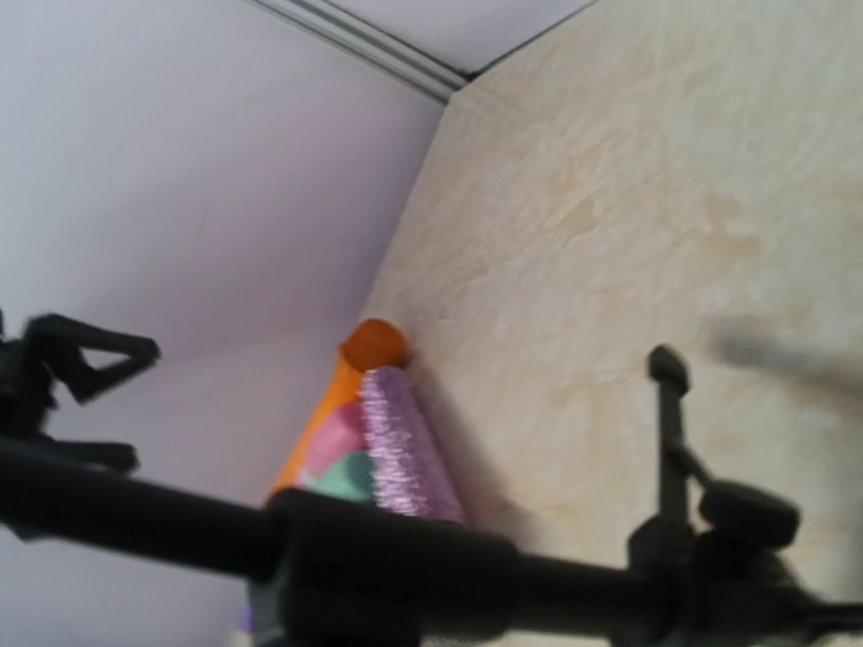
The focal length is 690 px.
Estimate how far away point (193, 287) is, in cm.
65.9
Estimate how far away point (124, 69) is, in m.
0.635
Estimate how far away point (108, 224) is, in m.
0.630
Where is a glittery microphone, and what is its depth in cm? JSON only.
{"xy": [411, 479], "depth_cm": 35.3}
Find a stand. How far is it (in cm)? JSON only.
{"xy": [340, 572], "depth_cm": 8.9}
